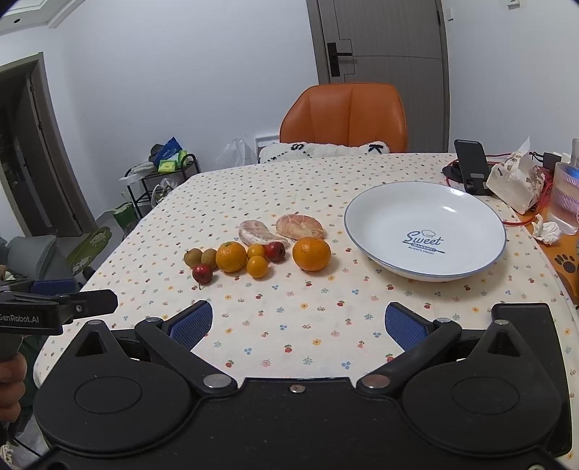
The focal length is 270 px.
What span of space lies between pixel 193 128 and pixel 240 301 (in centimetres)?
190.5

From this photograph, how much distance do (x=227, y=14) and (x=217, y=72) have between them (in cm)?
44.1

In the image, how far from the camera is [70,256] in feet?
6.40

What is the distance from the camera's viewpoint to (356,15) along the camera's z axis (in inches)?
48.12

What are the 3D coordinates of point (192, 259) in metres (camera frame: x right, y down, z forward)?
(-0.138, 0.028, 0.335)

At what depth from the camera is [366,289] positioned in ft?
0.90

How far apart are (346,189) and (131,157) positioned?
2254 mm

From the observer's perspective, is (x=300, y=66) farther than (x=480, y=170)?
Yes

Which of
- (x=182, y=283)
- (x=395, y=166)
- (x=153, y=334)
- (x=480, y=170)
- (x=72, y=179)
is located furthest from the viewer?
(x=72, y=179)

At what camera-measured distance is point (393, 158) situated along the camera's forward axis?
0.57m

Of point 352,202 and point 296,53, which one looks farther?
point 296,53

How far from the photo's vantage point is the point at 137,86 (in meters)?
1.59

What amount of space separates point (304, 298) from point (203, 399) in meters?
0.23

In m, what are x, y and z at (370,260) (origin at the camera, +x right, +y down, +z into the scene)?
(0.085, 0.026, 0.309)

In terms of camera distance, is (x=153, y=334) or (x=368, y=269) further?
(x=368, y=269)

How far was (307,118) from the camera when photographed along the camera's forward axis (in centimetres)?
91.6

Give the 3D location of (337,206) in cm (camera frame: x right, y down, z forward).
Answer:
(6.2, -5.0, 42.1)

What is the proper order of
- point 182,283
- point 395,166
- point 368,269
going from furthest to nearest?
point 395,166, point 182,283, point 368,269

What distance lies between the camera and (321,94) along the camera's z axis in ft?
2.92

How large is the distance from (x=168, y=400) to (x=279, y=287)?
25.2 cm

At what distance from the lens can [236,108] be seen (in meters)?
1.70

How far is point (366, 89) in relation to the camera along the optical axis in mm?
809

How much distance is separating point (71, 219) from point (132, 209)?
3.371ft
